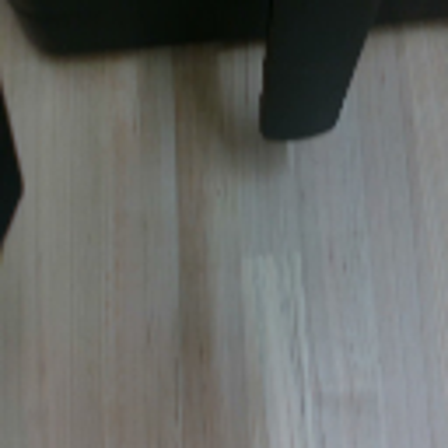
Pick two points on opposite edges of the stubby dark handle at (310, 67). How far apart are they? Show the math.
Physical size ≈ 3.5 cm
Edges: (264, 62), (350, 73)
Size in pixels = √((350 − 264)² + (73 − 62)²) = 87 px
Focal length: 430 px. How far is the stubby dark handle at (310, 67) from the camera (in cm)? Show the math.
Distance from the camera = focal length × physical size ÷ size in pixels = 430 × 3.5 ÷ 87 = 17.3 cm
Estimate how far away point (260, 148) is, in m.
0.242
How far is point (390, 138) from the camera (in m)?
0.241
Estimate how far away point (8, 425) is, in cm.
22.3
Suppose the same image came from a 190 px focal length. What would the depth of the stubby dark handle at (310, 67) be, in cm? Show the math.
Distance from the camera = focal length × physical size ÷ size in pixels = 190 × 3.5 ÷ 87 = 7.6 cm
